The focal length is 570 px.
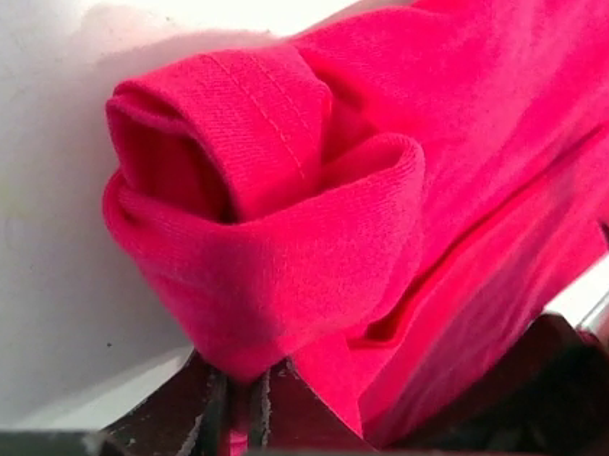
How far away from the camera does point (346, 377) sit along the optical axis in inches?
6.00

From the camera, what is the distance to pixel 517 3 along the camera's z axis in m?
0.148

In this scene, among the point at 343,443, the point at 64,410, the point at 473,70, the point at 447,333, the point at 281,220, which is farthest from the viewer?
the point at 447,333

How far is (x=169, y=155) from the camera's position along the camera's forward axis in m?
0.102

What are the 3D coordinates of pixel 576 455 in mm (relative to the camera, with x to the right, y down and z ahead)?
(95, 79, 196)

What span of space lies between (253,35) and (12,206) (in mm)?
57

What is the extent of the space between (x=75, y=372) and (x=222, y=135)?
0.066m

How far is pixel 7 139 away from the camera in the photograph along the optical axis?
0.301 ft

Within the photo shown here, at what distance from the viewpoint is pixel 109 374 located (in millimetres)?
131

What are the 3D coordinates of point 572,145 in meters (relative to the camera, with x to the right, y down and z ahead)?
(0.104, -0.032, 0.228)

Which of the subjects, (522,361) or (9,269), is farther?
(522,361)

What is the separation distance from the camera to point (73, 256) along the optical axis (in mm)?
110

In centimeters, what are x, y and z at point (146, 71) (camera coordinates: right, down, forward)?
(-2.9, -2.8, 10.3)

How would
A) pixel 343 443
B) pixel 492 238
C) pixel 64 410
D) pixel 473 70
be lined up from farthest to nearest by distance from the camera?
pixel 492 238 > pixel 473 70 > pixel 64 410 > pixel 343 443

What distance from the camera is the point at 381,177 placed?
11.3 cm

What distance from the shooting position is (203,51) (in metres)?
0.109

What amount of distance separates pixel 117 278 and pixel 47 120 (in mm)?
39

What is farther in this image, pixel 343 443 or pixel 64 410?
pixel 64 410

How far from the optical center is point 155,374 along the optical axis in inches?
5.56

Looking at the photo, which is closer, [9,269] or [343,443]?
[343,443]

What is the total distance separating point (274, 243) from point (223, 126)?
2.2cm

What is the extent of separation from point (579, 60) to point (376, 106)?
10.2 centimetres

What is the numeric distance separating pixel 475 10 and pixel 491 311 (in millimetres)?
153
